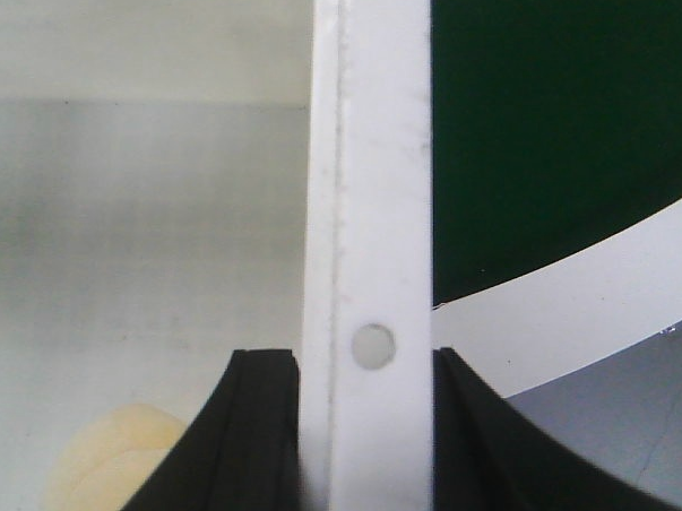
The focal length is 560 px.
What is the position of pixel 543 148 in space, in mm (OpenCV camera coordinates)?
(158, -84, 438)

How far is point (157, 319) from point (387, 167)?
0.245m

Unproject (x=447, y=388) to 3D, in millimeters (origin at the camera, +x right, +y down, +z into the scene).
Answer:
(19, 24, 101)

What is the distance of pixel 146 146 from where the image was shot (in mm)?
330

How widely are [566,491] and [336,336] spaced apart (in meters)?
0.038

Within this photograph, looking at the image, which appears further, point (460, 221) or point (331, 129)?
point (460, 221)

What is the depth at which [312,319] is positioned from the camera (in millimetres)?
94

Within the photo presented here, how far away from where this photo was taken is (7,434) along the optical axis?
1.007 ft

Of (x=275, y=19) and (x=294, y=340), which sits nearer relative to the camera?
(x=275, y=19)

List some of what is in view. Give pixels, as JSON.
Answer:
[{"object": "pale ball", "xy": [117, 464]}]

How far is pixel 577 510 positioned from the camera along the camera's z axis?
0.222ft

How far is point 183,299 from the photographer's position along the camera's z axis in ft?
1.032

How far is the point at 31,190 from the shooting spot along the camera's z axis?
334 mm

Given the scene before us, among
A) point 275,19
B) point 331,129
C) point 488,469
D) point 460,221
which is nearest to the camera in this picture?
point 488,469

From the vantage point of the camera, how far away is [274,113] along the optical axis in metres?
0.331

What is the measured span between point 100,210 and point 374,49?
263 millimetres

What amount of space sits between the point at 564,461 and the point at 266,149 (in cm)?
27.9

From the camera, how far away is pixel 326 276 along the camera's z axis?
0.311ft
